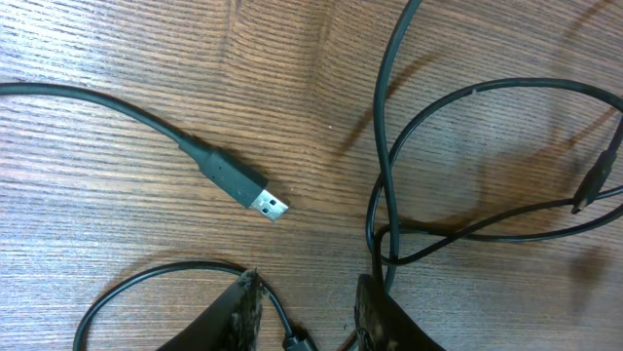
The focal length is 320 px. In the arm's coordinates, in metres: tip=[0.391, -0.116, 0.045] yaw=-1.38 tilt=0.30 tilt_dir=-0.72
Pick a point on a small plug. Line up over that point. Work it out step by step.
Small plug: at (594, 180)
Going straight down, the gripper lands at: (282, 216)
Error right in the picture ≈ 0.168 m
Error up in the picture ≈ 0.010 m
Picture right, in the arm's axes = (cos(yaw), sin(yaw)) = (cos(-1.38), sin(-1.38)) = (0.190, -0.982)
Picture up, in the arm's axes = (-sin(yaw), cos(yaw)) = (0.982, 0.190)
Move = error right · picture right + error up · picture up = 0.168 · (0.190, -0.982) + 0.010 · (0.982, 0.190) = (0.042, -0.163) m
New position = tip + move = (0.391, -0.116) + (0.042, -0.163) = (0.433, -0.279) m
Distance to move = √(0.042² + (-0.163)²) = 0.168 m
Lined up to begin with (within 0.02 m)? 0.168 ≥ 0.02, so no
